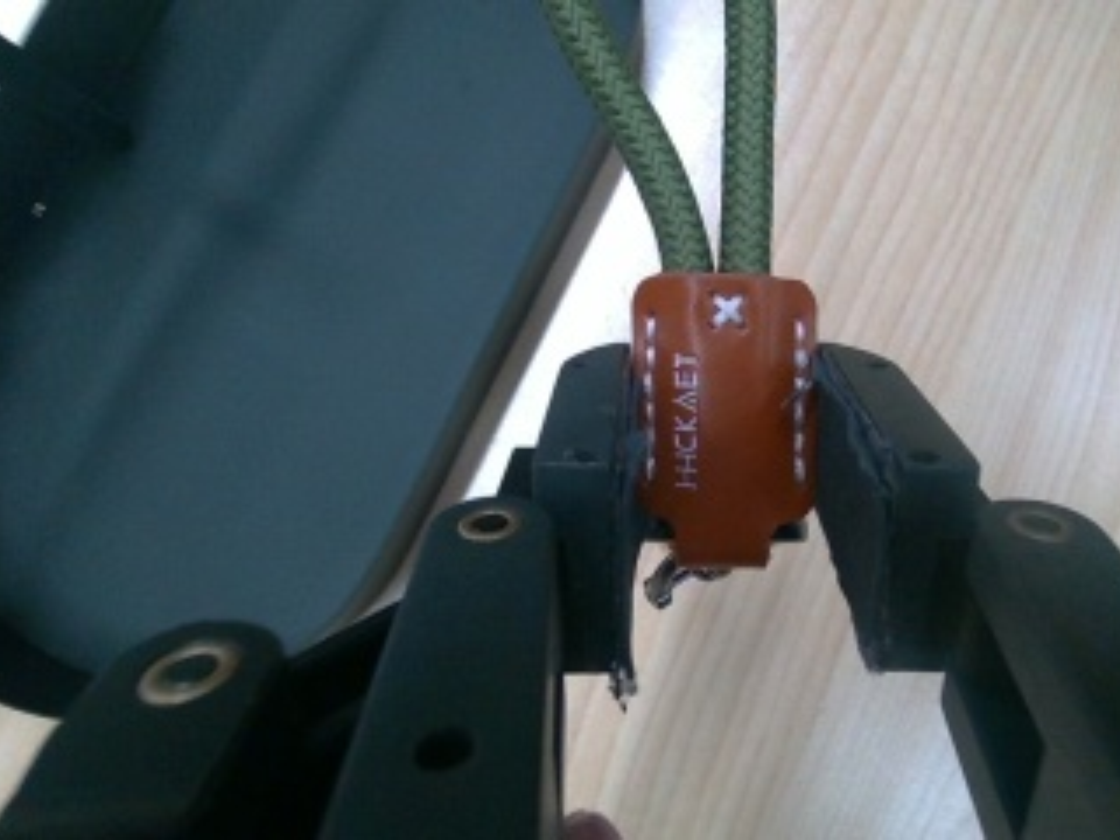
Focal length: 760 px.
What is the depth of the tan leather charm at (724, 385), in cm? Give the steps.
Actual size ≈ 4.0 cm
Edges: (724, 274), (724, 565)
Apparent size = 565 − 274 = 291 px
Distance from the camera = focal length × actual size ÷ apparent size = 760 × 4.0 ÷ 291 = 10.4 cm
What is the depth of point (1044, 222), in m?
0.241
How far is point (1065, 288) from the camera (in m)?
0.239
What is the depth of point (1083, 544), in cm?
7.5
